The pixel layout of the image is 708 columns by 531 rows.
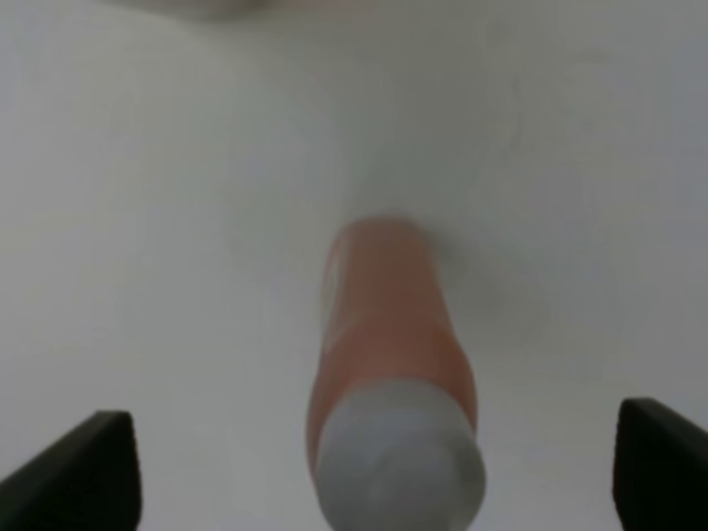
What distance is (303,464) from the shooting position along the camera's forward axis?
0.735ft

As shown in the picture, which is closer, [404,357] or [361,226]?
[404,357]

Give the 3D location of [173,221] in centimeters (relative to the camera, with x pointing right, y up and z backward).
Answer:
(-5.4, 1.4, -19.9)

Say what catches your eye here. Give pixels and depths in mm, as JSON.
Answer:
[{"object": "bottle", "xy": [388, 333], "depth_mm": 124}]

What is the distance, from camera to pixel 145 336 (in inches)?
8.24

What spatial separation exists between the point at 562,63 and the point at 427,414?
0.127 m

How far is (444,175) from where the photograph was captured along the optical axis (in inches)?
7.81

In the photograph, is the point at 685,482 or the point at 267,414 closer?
the point at 685,482

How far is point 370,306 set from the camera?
13.5 cm

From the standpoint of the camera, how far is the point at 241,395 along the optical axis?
216 mm

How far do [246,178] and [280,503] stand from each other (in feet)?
0.364

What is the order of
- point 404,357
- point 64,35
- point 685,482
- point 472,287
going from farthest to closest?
point 472,287, point 64,35, point 404,357, point 685,482

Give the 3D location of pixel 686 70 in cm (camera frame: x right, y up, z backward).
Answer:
(9.6, 5.7, -19.3)

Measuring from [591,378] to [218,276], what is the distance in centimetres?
12.4

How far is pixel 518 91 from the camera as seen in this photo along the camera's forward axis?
19.3 centimetres

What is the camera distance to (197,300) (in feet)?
0.677

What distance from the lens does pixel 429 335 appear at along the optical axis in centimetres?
12.3
